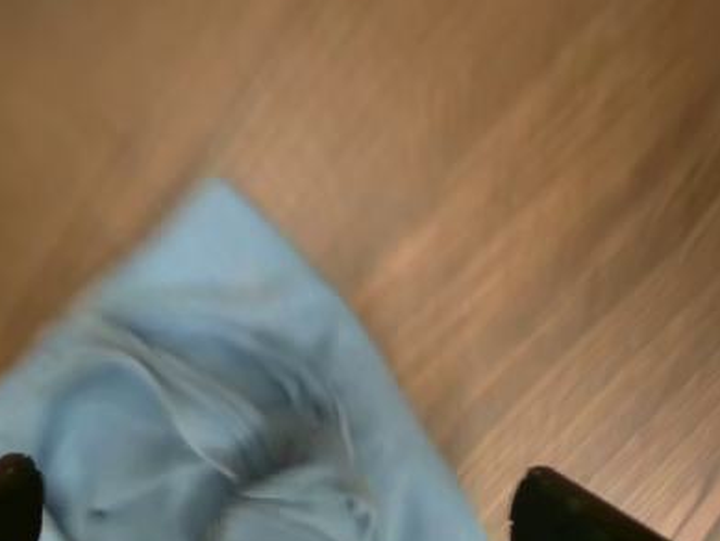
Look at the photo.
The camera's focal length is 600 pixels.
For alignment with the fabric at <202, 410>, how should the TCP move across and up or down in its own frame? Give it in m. left 0.033, then down 0.090
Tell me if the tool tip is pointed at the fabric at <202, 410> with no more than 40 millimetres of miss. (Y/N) N
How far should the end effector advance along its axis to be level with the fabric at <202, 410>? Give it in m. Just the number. 0.132
